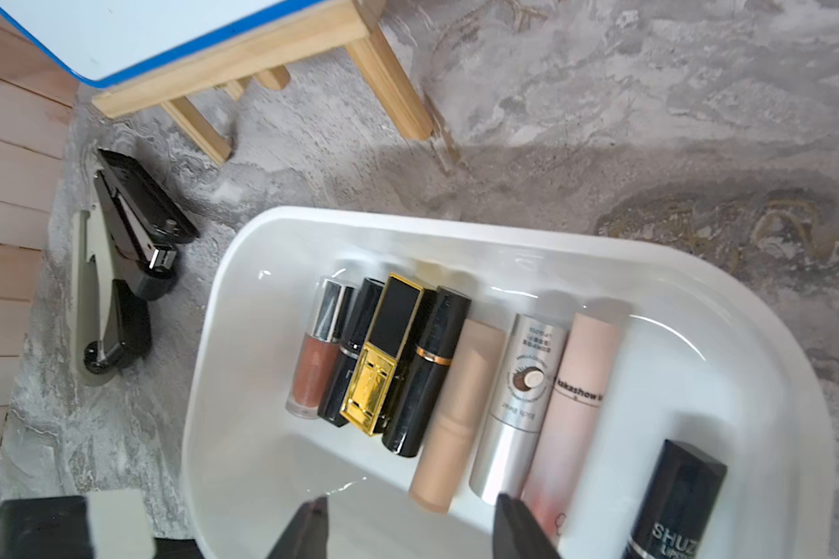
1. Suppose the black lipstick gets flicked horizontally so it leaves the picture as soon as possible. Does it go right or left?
right
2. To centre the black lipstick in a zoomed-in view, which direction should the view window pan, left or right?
right
